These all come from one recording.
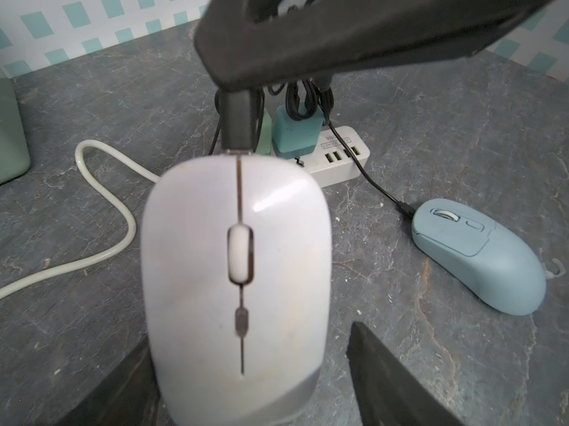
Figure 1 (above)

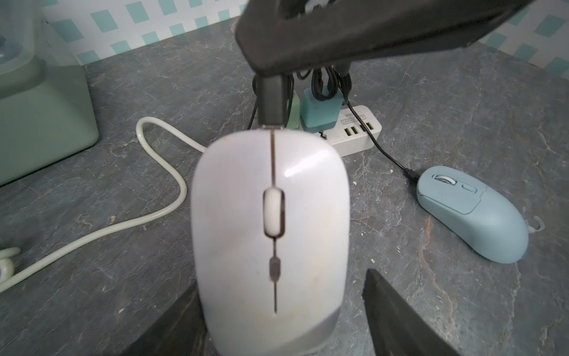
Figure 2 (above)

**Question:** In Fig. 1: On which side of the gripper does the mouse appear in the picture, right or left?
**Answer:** right

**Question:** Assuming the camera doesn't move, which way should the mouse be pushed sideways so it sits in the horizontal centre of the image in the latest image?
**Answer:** left

